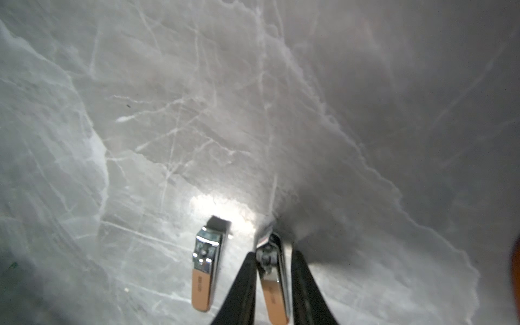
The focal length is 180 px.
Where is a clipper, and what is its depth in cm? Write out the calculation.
Pixel: (269, 255)
Opposite edges: (260, 278), (286, 275)
Size in pixels = sqrt((286 - 260)**2 + (278 - 275)**2) = 26 px
Actual size ~ 1.3 cm
Distance = focal length * actual size / size in pixels = 180 * 1.3 / 26 = 9.0 cm
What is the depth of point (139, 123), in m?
0.090
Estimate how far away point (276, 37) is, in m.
0.073
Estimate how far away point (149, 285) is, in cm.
11.4
